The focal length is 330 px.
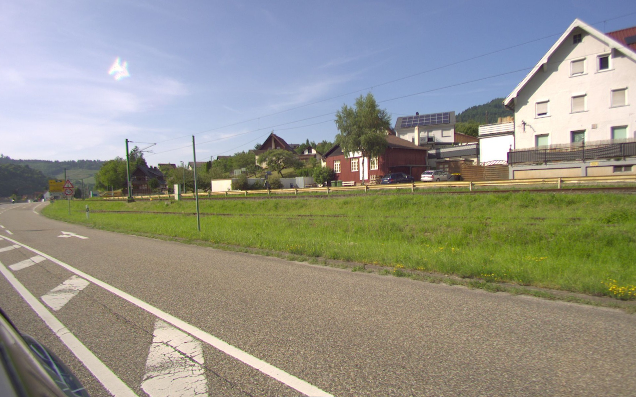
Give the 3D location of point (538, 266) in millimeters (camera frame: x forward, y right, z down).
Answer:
(5721, 3895, 1160)

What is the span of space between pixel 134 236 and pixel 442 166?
1492 inches

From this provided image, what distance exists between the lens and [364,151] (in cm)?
4074

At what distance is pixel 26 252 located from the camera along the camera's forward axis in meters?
10.6

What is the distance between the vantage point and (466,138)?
239ft

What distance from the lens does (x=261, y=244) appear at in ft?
30.7

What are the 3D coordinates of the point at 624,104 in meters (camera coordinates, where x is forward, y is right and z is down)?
(23.80, 22.44, -6.49)

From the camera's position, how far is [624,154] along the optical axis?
70.8 feet

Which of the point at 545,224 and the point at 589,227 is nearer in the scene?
the point at 589,227

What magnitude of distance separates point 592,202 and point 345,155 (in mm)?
38272

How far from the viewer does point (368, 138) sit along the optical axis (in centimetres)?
3864

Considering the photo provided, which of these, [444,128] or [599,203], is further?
[444,128]

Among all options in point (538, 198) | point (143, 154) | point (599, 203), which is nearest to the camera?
point (599, 203)

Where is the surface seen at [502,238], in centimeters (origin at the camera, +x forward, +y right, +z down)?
(782, 448, 95)

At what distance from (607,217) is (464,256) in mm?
4961

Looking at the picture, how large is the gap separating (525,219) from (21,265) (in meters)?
13.4

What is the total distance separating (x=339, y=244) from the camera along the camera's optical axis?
8.65 m

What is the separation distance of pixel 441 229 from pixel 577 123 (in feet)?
80.1

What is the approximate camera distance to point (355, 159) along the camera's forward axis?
47347 mm

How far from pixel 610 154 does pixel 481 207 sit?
53.1 ft

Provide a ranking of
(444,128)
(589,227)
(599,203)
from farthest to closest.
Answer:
(444,128)
(599,203)
(589,227)

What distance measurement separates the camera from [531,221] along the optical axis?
9.29 meters

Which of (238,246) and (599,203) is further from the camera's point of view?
(599,203)
